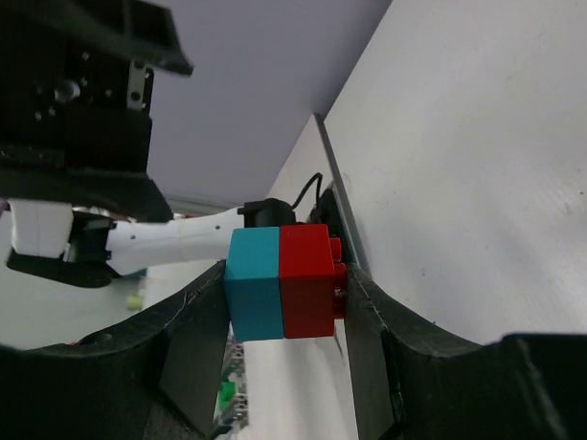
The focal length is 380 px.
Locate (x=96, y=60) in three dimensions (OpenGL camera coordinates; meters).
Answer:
(-0.117, 0.095, -0.225)

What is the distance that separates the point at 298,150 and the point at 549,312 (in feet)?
1.887

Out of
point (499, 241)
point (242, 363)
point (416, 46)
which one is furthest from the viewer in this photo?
point (242, 363)

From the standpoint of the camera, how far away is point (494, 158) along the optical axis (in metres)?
0.352

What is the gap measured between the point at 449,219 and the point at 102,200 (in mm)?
326

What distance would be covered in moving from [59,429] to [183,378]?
0.038 m

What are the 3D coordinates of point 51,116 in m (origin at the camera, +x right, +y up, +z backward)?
(-0.143, 0.061, -0.223)

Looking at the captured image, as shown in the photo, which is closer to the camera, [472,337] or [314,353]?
[472,337]

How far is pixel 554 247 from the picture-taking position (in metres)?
0.288

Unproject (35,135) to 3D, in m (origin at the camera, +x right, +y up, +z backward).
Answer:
(-0.153, 0.050, -0.225)

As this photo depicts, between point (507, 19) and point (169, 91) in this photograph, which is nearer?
point (507, 19)

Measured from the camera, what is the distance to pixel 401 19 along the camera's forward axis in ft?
1.745

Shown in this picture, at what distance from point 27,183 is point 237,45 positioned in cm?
50.0

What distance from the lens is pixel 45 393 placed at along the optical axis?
0.046 m

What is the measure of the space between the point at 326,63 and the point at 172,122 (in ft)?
1.020

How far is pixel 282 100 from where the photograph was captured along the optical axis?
0.722 m

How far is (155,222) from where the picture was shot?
20.5cm

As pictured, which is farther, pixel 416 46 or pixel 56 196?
pixel 416 46

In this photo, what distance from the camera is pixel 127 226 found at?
52.2cm

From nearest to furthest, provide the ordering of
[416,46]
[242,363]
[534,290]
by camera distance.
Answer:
[534,290] < [416,46] < [242,363]

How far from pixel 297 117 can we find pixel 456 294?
1.643ft

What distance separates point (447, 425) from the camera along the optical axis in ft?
0.157

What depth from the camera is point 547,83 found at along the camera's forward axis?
315mm
